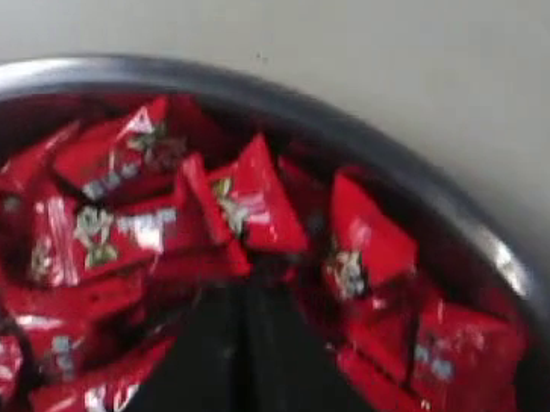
Need depth of the spot at (170, 324) from the camera. Answer in centimetres.
=> 18.8 centimetres from the camera.
Distance from the spot at (512, 259) to the spot at (373, 147), in centimetres?
=> ~3.6 centimetres
What's the depth to the spot at (475, 388), in centimetres?
=> About 17.0 centimetres from the camera.
Of the spot at (393, 82) and the spot at (373, 147), which sits deeper in the scene?
=> The farther one is the spot at (393, 82).
Give the depth of the spot at (320, 258) relative to the camera. Answer in centimetres.
=> It's roughly 17.5 centimetres from the lens.
Quick one: the spot at (512, 259) or the spot at (335, 391), which is farther out from the camera?
=> The spot at (512, 259) lies farther out.
how far the spot at (170, 324) from the spot at (320, 258)
Answer in centimetres.
=> Close to 4.2 centimetres.
